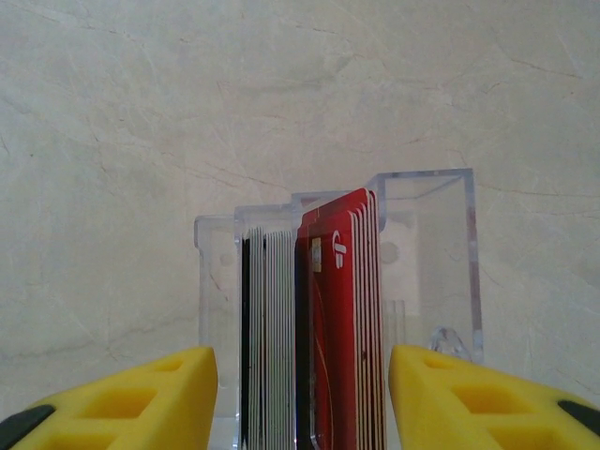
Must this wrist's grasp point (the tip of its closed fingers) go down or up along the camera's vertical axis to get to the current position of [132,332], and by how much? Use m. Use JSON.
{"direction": "down", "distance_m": 0.021}

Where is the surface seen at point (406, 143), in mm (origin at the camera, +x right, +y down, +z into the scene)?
(58, -43, 191)

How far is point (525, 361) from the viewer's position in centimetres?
17.4

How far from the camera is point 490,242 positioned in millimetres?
181

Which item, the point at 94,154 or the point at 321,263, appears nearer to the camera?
the point at 321,263

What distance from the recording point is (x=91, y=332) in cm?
19.7

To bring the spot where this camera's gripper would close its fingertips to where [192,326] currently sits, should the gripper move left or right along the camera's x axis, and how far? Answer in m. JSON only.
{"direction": "left", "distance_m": 0.055}

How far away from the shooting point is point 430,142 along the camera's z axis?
0.190 meters

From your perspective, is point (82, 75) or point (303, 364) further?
point (82, 75)

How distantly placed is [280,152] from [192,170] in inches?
1.94

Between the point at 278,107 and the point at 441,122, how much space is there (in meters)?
0.086

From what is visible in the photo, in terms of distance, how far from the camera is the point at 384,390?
0.302 ft

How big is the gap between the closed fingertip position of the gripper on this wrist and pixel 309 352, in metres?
0.018

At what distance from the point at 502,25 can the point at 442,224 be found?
111mm

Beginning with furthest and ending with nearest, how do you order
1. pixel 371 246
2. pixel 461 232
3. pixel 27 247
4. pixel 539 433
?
1. pixel 27 247
2. pixel 461 232
3. pixel 371 246
4. pixel 539 433

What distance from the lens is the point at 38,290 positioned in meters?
0.203

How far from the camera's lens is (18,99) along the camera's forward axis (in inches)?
8.54

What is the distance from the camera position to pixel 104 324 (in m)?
0.197

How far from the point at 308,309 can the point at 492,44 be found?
17.5 cm

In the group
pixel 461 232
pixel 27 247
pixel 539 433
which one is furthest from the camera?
pixel 27 247

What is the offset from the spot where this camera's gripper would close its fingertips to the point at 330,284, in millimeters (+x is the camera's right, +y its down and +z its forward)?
(9, -18, 14)

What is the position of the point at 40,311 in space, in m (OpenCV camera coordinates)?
(-0.141, 0.047, 0.202)

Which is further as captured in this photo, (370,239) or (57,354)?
(57,354)

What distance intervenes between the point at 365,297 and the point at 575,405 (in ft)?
0.153

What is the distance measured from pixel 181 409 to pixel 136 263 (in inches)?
5.73

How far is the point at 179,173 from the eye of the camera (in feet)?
0.663

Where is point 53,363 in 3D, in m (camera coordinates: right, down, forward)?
(-0.131, 0.074, 0.198)
